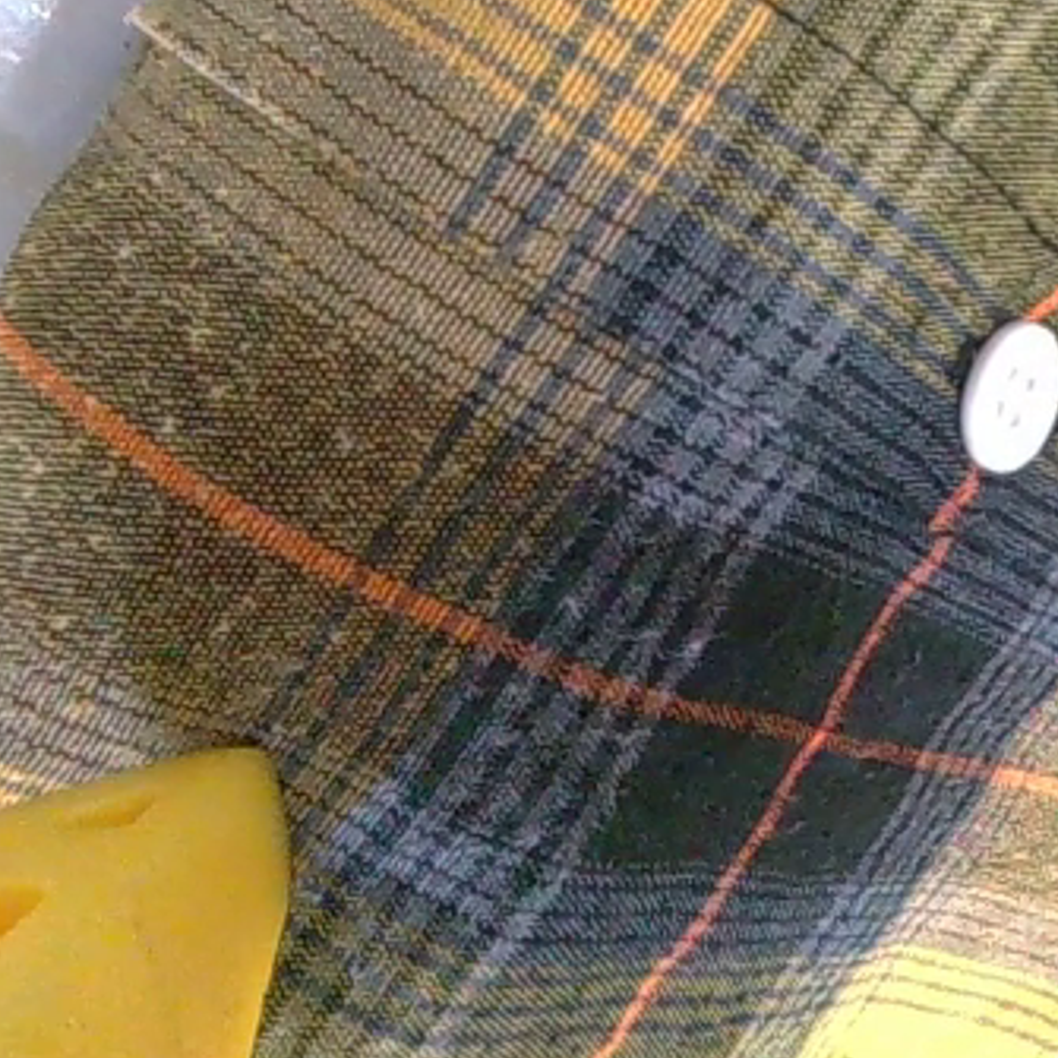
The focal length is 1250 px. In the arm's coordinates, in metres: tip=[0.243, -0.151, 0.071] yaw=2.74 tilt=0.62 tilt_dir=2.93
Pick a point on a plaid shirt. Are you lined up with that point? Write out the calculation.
Plaid shirt: at (712, 4)
Going straight down, the gripper lands at: (603, 733)
Gap right in the image ~ 0.011 m
Gap up in the image ~ 0.059 m
Image right, in the arm's axes = (cos(yaw), sin(yaw)) = (cos(2.74), sin(2.74)) = (-0.920, 0.391)
Image up, in the arm's axes = (-sin(yaw), cos(yaw)) = (-0.391, -0.920)
Move = gap right * image right + gap up * image up = 0.011 * (-0.920, 0.391) + 0.059 * (-0.391, -0.920) = (-0.033, -0.050) m
Target = tip + move = (0.243, -0.151) + (-0.033, -0.050) = (0.210, -0.201) m
Distance to move = sqrt((-0.033)**2 + (-0.050)**2) = 0.060 m
Lined up (within 0.02 m)? 0.060 >= 0.02, so no
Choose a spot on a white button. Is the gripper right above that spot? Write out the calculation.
White button: at (1012, 355)
Going straight down, the gripper lands at: (603, 733)
Gap right in the image ~ 0.041 m
Gap up in the image ~ 0.027 m
Image right, in the arm's axes = (cos(yaw), sin(yaw)) = (cos(2.74), sin(2.74)) = (-0.920, 0.391)
Image up, in the arm's axes = (-sin(yaw), cos(yaw)) = (-0.391, -0.920)
Move = gap right * image right + gap up * image up = 0.041 * (-0.920, 0.391) + 0.027 * (-0.391, -0.920) = (-0.048, -0.009) m
Target = tip + move = (0.243, -0.151) + (-0.048, -0.009) = (0.195, -0.160) m
Distance to move = sqrt((-0.048)**2 + (-0.009)**2) = 0.049 m
Lined up (within 0.02 m)? 0.049 >= 0.02, so no
